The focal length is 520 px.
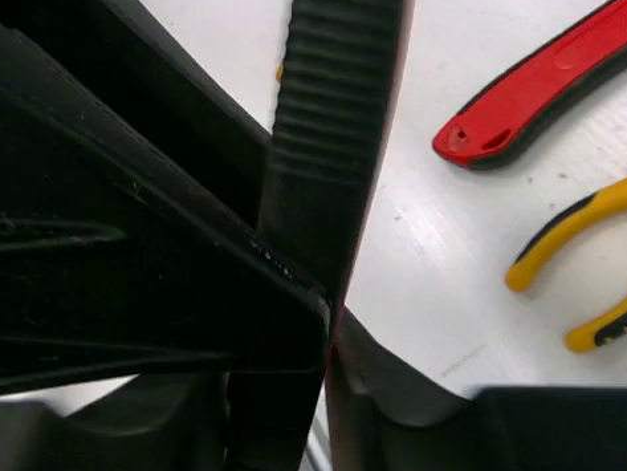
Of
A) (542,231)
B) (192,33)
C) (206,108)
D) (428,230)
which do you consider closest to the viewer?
(206,108)

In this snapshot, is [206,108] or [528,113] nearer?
[206,108]

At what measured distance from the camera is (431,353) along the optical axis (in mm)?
288

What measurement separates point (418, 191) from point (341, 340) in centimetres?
21.3

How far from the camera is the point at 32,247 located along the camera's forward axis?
0.071m

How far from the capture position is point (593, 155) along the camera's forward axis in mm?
257

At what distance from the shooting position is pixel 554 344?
252 mm

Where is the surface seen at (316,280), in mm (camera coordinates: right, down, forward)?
(0, 7, 83)

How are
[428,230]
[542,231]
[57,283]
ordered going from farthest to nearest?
[428,230] → [542,231] → [57,283]

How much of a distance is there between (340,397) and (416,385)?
0.073 feet

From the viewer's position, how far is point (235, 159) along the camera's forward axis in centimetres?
11.2

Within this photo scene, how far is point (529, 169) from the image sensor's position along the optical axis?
10.77 inches

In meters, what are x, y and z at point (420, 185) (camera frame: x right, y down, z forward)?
(0.063, -0.030, 0.310)

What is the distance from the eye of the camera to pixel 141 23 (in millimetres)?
103

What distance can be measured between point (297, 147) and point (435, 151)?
0.745 feet

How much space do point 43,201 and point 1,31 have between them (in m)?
0.022

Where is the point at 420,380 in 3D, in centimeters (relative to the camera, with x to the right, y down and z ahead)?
(1.8, 2.5, 9.1)

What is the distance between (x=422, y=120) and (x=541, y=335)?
0.139 meters

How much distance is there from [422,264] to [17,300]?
9.81 inches

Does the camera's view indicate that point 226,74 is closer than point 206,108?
No

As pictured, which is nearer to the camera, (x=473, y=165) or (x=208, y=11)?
(x=473, y=165)

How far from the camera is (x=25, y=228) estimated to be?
0.070 m

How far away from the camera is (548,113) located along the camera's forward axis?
0.260 meters
